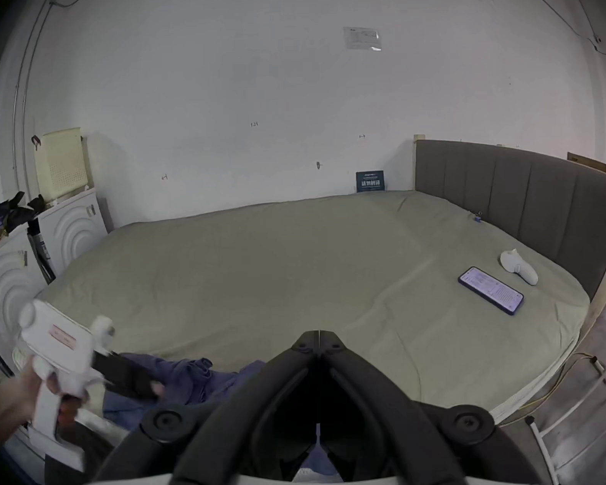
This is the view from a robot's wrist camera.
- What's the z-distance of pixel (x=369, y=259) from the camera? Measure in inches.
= 22.1
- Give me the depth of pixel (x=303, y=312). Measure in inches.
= 16.6
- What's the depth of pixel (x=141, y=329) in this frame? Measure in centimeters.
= 38.9
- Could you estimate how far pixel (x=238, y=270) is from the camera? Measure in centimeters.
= 58.4
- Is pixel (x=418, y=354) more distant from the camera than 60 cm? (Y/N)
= N
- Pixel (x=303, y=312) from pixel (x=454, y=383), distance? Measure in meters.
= 0.303
